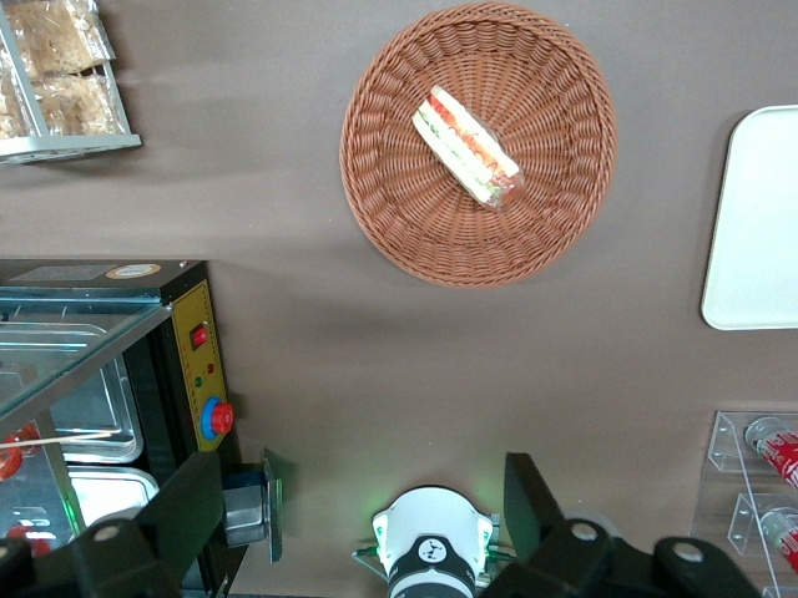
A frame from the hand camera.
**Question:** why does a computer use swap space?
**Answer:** It lets the OS move less-used memory pages to disk when RAM runs low.

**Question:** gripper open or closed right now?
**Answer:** Open, jaws wide apart

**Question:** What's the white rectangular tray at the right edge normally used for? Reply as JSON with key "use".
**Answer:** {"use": "holding or carrying items such as food"}

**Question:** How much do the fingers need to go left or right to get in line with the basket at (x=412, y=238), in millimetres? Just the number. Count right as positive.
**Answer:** 26

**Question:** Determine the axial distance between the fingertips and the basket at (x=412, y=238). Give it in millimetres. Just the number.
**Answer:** 438

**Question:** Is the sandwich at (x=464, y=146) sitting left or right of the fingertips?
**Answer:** right

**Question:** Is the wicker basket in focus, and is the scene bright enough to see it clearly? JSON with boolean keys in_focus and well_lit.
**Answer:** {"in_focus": true, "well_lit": true}

